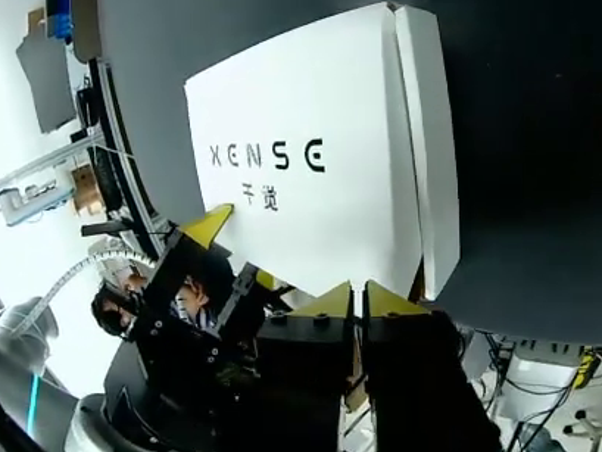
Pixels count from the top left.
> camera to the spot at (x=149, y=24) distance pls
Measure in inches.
13.1 inches
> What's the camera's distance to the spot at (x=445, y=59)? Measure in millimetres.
117 millimetres
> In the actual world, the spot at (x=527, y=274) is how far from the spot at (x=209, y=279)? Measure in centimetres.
151.2 centimetres
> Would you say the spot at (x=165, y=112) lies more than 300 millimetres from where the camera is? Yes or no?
Yes
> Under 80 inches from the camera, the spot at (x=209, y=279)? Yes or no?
Yes
